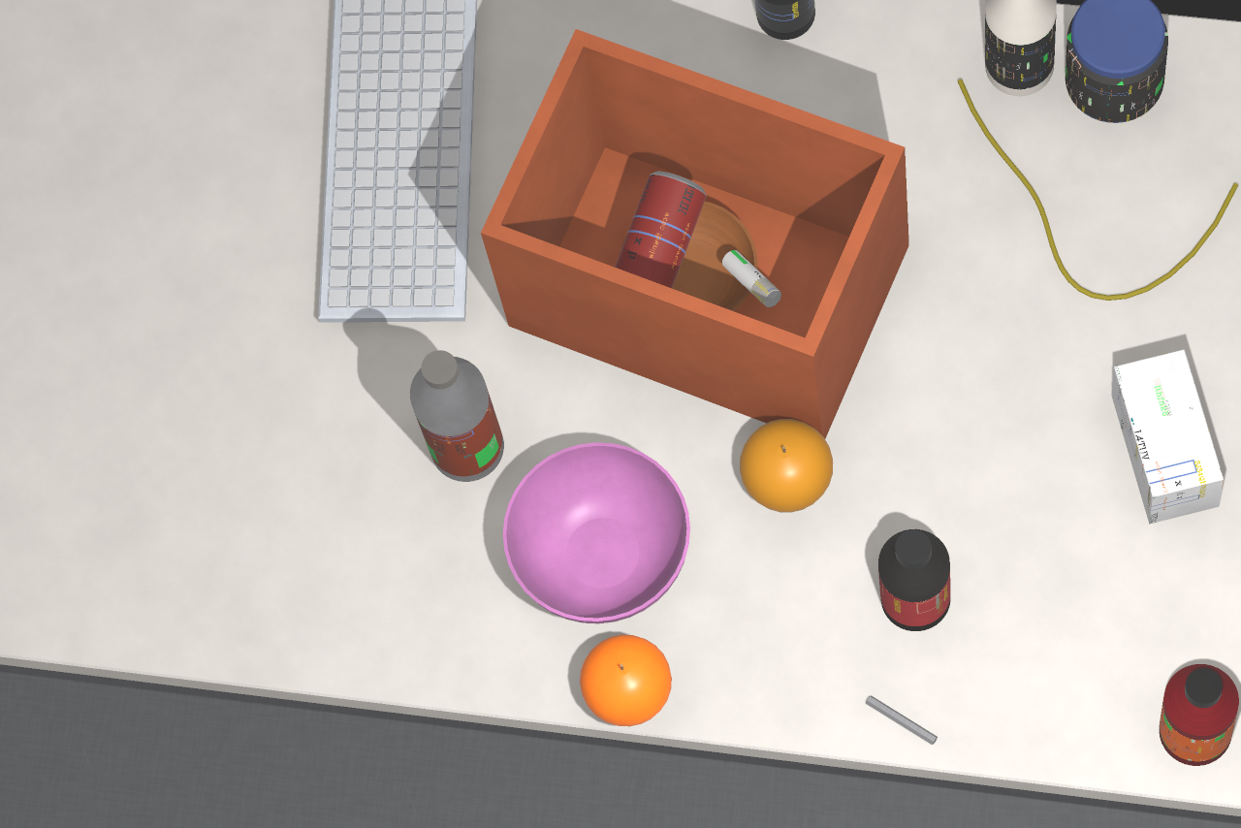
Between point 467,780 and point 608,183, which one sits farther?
point 467,780

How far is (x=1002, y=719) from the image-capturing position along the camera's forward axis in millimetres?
3520

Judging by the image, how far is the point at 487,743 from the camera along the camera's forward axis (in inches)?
164.43

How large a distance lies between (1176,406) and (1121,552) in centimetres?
13.7

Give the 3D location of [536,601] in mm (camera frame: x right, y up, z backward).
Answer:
(-71, -159, -3521)

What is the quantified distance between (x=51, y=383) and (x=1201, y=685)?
1.056m

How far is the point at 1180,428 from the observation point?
11.536 feet

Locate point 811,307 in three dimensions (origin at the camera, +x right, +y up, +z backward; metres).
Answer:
(0.168, 0.093, -3.656)

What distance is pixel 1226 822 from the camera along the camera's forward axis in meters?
4.088

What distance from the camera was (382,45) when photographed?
3.763 m

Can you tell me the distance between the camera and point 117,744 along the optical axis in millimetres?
4208

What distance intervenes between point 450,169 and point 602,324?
251 millimetres

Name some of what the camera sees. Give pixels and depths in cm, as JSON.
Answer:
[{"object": "bottle", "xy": [914, 580], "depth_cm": 344.7}, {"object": "battery", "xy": [751, 278], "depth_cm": 361.3}]

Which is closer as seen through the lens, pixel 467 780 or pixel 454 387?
pixel 454 387

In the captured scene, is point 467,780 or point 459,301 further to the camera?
point 467,780

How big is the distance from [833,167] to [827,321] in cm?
17.9

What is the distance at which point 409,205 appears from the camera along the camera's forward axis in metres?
3.705

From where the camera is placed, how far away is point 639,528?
359.8cm
